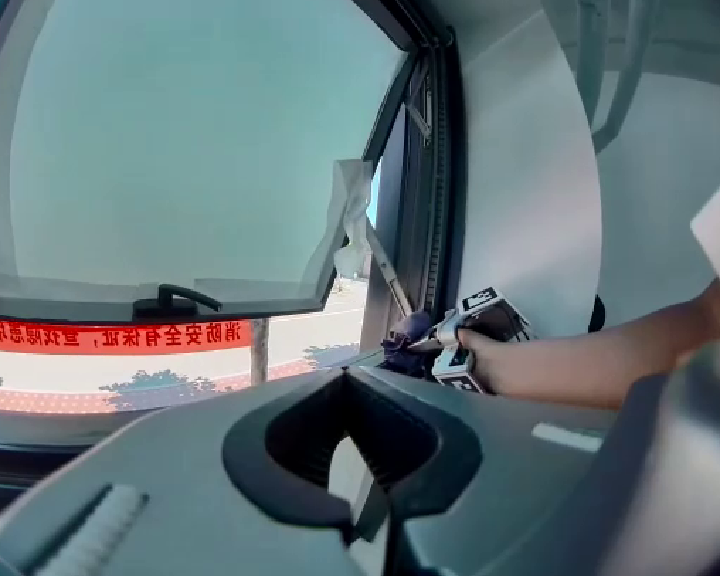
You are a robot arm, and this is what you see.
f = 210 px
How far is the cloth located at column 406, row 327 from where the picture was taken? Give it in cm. about 39.9 cm
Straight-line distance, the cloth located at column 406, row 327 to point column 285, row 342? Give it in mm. about 2844 mm
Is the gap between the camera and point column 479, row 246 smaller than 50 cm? yes
